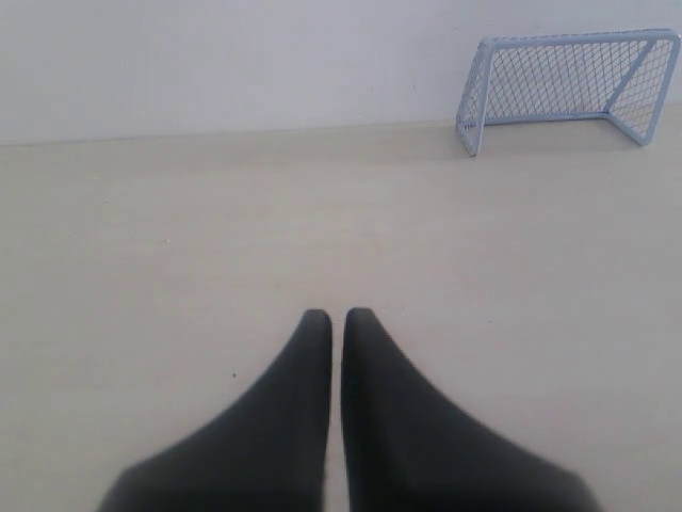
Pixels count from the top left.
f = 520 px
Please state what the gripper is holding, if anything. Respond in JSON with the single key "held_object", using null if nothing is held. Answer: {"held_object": null}
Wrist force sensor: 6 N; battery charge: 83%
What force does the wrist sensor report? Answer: The wrist sensor reports a force of 6 N.
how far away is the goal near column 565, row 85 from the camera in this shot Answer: 65.6 cm
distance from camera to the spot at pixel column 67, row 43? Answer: 63.1 cm
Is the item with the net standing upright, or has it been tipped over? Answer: Standing upright
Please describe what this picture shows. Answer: The picture shows two dark gripper fingers above a pale, mostly bare surface, with a small light blue goal with a white net standing near a white wall at the upper right.
